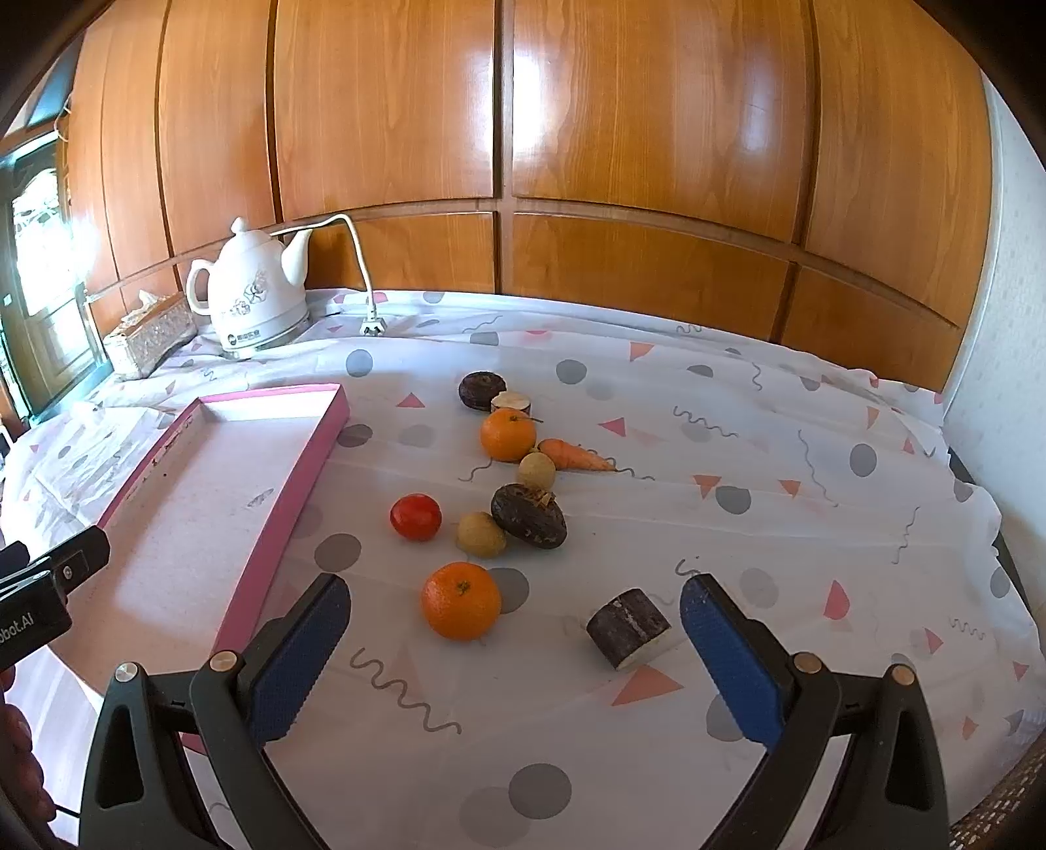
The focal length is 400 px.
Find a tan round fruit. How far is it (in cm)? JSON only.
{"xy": [481, 535], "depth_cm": 23.0}
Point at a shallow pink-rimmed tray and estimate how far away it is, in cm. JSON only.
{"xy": [197, 526], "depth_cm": 23.4}
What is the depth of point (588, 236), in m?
0.450
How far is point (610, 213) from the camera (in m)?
0.431
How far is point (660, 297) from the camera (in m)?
0.475
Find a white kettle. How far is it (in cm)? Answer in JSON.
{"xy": [255, 282], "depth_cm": 42.3}
